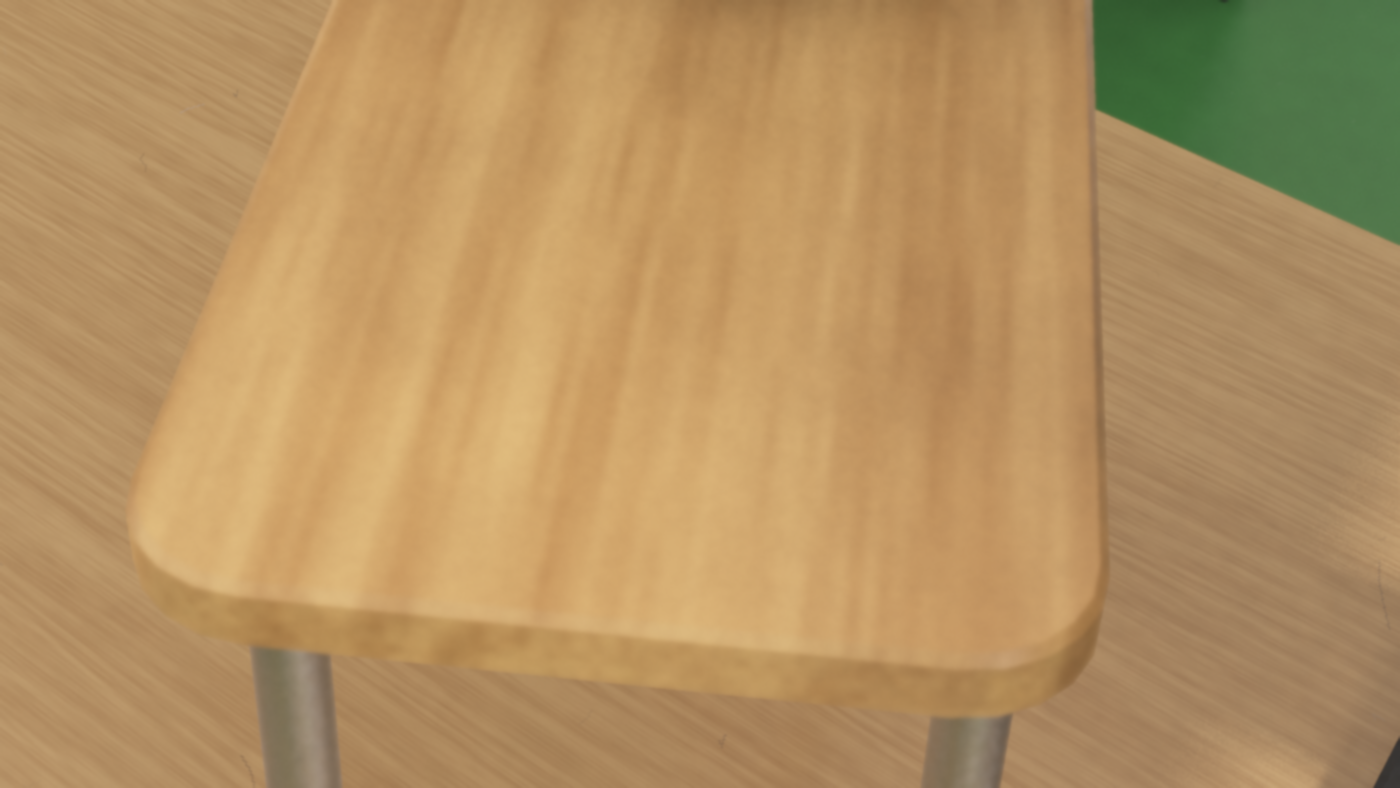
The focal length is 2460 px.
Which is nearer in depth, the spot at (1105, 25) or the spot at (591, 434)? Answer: spot at (591, 434)
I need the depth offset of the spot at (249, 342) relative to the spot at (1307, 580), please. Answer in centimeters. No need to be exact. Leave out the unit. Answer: -29
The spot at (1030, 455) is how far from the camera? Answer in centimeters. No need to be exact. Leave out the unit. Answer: 23
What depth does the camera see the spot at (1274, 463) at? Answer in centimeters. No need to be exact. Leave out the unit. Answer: 55
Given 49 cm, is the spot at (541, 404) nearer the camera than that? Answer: Yes
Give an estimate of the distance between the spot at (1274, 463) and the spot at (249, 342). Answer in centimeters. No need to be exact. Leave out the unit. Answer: 36
